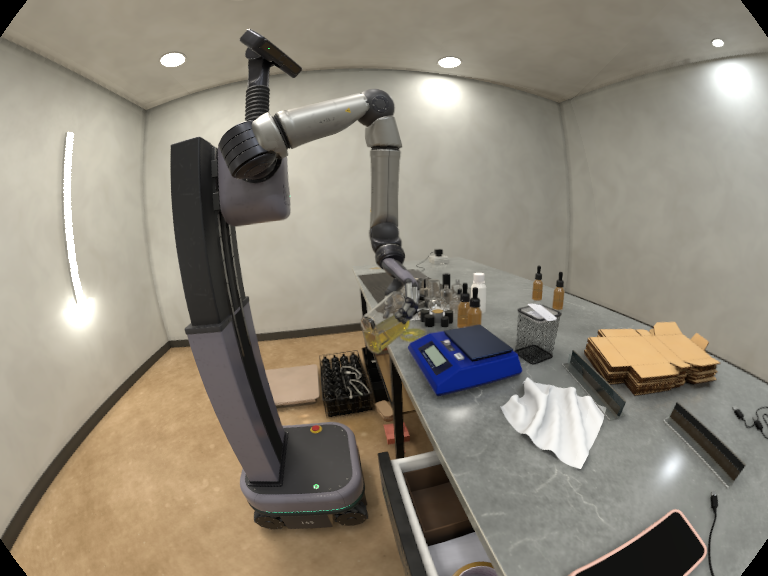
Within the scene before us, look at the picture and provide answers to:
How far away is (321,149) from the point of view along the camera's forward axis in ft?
6.992

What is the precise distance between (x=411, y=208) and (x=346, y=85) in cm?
131.6

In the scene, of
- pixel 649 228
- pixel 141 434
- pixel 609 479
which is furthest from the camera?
pixel 649 228

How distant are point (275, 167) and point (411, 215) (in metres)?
1.975

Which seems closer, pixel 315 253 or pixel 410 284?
pixel 410 284

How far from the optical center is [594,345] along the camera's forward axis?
415 millimetres

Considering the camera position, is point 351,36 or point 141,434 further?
point 351,36

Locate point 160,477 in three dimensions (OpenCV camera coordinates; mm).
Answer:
(-1096, 929, 804)

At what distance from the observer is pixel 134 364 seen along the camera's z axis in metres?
1.605

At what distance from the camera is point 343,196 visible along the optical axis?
7.446 ft

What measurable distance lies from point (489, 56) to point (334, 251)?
2.283 metres

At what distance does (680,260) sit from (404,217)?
2622mm

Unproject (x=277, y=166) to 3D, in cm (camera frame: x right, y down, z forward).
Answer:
(-23.8, -27.2, 54.6)

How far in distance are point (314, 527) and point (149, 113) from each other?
11.348 feet

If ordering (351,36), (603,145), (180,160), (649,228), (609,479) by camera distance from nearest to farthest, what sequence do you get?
(609,479)
(180,160)
(351,36)
(649,228)
(603,145)

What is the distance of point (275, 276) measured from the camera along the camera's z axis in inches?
91.34

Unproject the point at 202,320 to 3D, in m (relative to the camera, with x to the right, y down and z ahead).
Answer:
(-0.436, 0.078, 0.563)

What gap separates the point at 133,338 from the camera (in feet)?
5.434

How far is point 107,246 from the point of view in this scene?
138.6cm

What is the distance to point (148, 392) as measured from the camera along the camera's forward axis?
1.466 meters

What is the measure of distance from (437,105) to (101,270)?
323.6cm

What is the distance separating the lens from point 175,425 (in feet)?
3.928

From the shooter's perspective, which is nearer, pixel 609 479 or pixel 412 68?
pixel 609 479
